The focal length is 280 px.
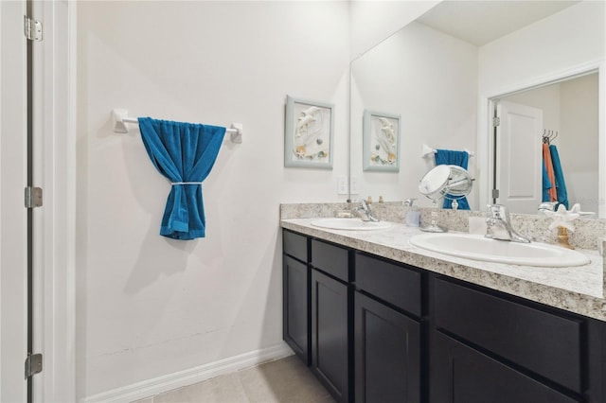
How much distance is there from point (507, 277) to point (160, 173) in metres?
1.51

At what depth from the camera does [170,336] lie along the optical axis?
60.9 inches

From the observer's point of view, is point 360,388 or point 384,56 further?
point 384,56

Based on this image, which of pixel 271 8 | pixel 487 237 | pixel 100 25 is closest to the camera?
pixel 487 237

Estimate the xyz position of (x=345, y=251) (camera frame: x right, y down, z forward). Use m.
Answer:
(0.18, 0.21, 1.22)

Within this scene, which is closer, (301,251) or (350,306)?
(350,306)

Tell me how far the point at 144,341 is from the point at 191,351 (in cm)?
26

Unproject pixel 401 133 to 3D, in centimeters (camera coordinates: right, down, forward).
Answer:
(60, -41, 173)

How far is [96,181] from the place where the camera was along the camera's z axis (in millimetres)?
1380

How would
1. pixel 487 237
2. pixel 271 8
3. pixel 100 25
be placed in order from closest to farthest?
pixel 487 237
pixel 100 25
pixel 271 8

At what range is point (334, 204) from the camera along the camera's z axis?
1.99m

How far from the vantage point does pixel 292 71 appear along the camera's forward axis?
1.86 meters

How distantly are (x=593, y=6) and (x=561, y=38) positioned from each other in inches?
4.3

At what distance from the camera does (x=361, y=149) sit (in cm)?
201

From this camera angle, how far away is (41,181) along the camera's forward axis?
1211mm

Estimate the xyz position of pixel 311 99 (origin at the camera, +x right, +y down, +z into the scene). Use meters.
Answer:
(0.06, -0.69, 1.92)

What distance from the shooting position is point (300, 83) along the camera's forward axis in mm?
1885

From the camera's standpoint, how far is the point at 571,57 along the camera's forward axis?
3.30ft

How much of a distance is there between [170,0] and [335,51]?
42.0 inches

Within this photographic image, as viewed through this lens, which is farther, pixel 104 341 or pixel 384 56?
pixel 384 56

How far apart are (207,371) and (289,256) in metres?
0.79

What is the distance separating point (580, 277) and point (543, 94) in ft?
2.62

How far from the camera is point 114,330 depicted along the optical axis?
142cm
